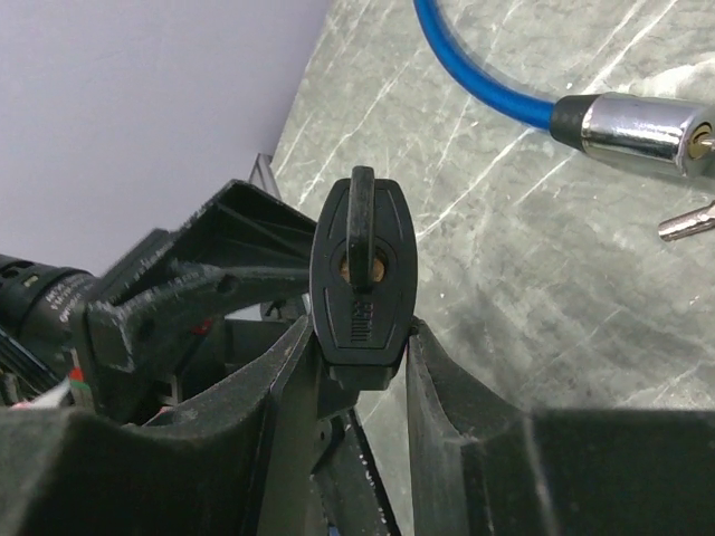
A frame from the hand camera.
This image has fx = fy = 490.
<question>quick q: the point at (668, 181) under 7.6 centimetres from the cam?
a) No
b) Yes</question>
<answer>a</answer>
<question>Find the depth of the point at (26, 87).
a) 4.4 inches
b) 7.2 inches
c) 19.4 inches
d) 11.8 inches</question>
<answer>c</answer>
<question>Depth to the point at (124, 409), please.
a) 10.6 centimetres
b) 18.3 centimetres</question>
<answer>b</answer>
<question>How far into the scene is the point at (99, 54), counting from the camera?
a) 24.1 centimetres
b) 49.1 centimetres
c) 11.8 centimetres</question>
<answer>b</answer>
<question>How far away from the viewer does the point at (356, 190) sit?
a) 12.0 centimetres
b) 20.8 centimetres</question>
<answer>a</answer>
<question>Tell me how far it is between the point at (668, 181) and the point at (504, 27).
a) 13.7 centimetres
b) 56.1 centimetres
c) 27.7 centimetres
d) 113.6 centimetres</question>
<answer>a</answer>
